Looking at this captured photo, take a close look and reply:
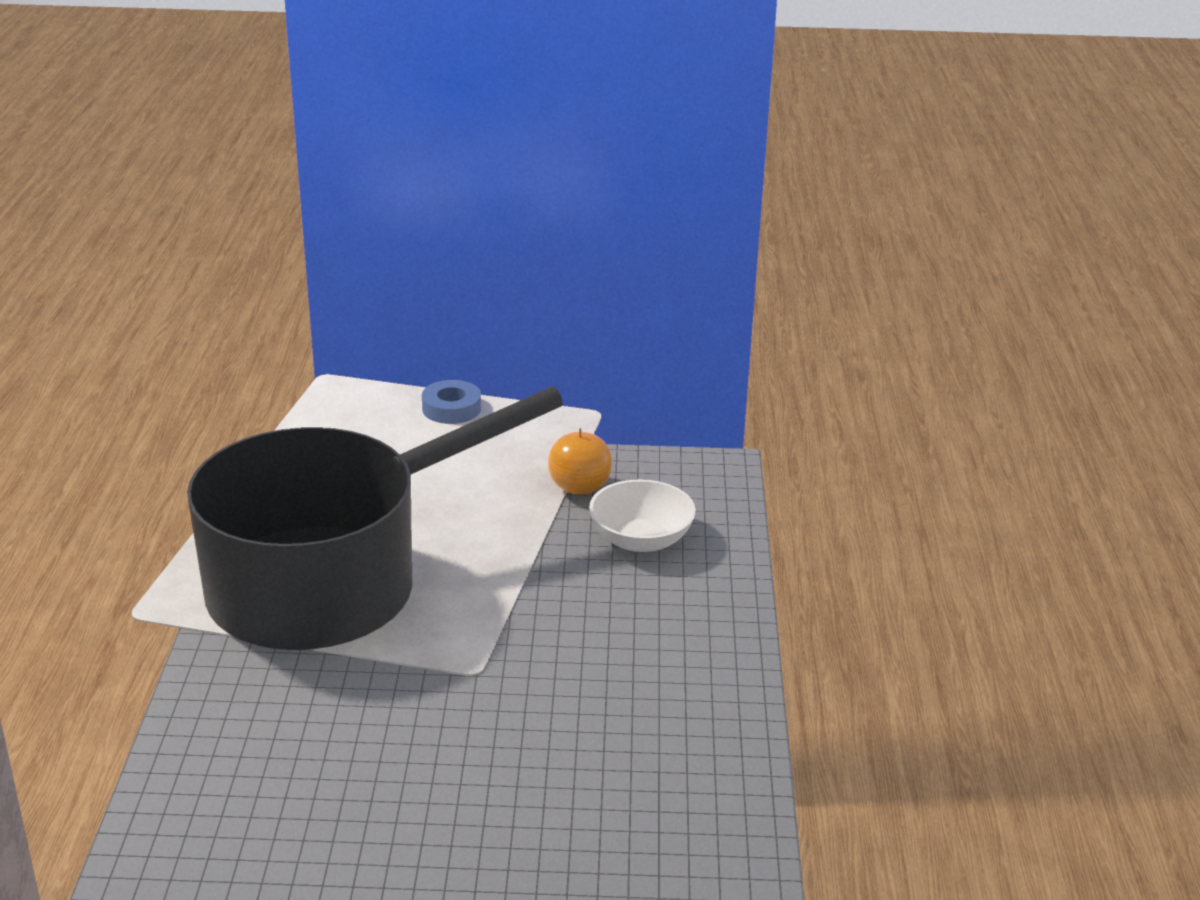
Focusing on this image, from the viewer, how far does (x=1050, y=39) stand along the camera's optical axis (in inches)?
231.34

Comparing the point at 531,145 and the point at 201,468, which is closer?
the point at 201,468

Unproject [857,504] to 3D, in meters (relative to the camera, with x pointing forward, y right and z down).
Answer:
(3.279, 0.509, 0.108)

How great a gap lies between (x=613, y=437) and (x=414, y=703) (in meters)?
0.834

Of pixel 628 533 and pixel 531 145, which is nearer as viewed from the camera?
pixel 628 533

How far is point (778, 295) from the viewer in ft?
13.364

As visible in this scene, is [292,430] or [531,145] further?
[531,145]

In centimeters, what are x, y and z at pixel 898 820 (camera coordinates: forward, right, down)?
(252.9, 45.5, 56.4)

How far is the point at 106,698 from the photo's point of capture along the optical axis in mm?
2735

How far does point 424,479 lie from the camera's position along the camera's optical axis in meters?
1.727

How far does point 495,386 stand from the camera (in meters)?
2.171

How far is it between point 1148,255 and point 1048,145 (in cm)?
78.5

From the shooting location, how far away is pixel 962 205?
15.020ft

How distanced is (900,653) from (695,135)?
4.014 ft

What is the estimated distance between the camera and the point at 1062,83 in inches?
215.45

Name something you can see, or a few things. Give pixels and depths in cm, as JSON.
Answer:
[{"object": "bowl", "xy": [642, 514], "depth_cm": 167.0}]

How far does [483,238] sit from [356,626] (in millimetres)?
715

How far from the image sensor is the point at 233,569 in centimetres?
144.7
